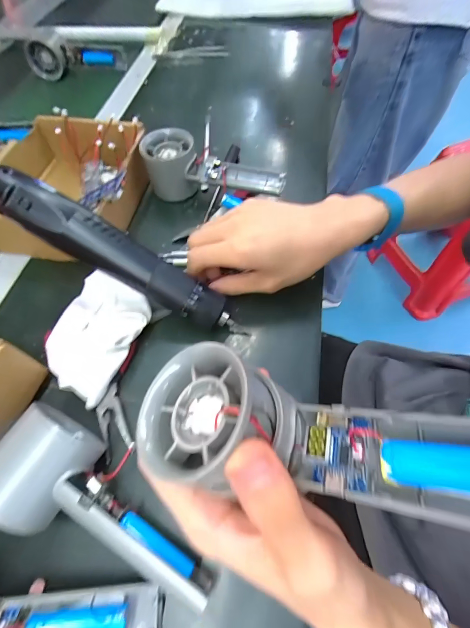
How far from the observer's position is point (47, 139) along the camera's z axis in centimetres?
38.4

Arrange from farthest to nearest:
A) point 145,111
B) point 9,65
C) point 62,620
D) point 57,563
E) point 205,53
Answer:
point 9,65 > point 205,53 > point 145,111 > point 57,563 > point 62,620

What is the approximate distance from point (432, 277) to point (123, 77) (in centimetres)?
100.9

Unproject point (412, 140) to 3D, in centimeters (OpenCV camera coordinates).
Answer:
(35.8, -34.9, 63.0)

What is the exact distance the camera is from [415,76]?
52.3cm

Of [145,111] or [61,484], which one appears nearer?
[61,484]

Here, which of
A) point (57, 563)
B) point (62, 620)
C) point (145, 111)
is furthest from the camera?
point (145, 111)

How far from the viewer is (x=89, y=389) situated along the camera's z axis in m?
0.241

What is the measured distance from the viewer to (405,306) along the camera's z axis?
3.715 ft

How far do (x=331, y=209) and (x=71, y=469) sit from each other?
10.44 inches

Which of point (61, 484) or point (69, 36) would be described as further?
point (69, 36)

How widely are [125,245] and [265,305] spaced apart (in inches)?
5.19

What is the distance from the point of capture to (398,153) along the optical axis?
65.3 cm

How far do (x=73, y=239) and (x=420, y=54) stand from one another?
2.008 feet

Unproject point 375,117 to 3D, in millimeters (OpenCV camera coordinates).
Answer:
(265, -369, 589)

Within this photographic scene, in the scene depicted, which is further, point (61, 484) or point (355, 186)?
point (355, 186)

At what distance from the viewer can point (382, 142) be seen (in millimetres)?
621

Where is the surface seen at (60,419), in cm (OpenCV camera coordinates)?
(-13.1, 7.9, 23.4)

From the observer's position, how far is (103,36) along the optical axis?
56.9 cm

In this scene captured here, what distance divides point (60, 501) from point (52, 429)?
0.139ft

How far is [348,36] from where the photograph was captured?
2.723 ft

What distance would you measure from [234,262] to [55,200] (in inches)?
5.63

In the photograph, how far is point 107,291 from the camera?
0.946 ft
